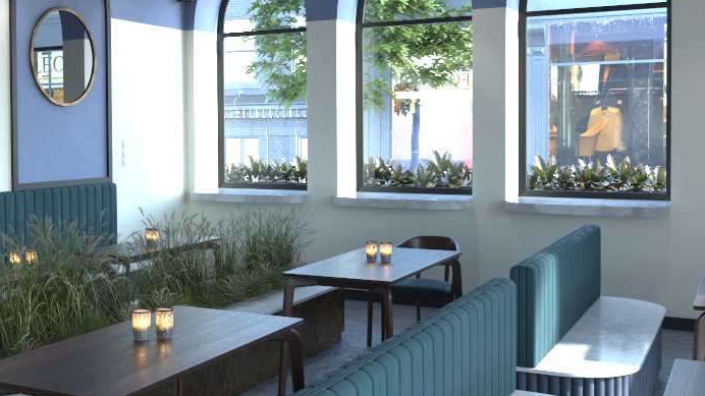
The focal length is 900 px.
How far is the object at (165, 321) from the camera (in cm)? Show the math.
Edge pixels: (163, 307), (165, 339)
Real size ~ 13.5 cm
Size in the image = sqrt((165 - 163)**2 + (339 - 307)**2) = 32 px
Depth = focal length * real size / size in the image = 900 * 13.5 / 32 = 379.7 cm
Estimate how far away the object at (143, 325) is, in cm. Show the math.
Edge pixels: (141, 308), (141, 341)
Real size ~ 13.6 cm
Size in the image = 341 - 308 = 33 px
Depth = focal length * real size / size in the image = 900 * 13.6 / 33 = 370.9 cm
